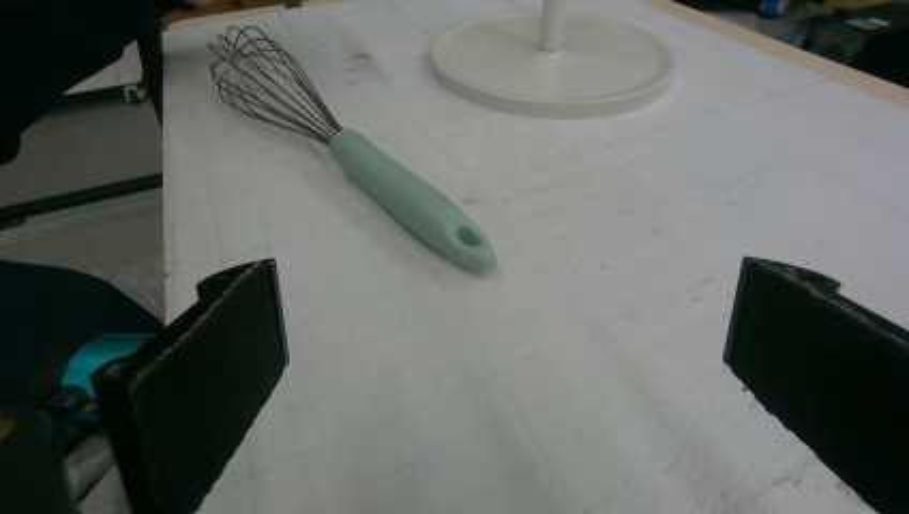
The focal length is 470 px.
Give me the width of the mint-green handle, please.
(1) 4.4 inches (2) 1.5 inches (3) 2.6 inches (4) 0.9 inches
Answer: 4
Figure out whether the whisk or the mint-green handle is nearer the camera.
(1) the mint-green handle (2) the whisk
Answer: 1
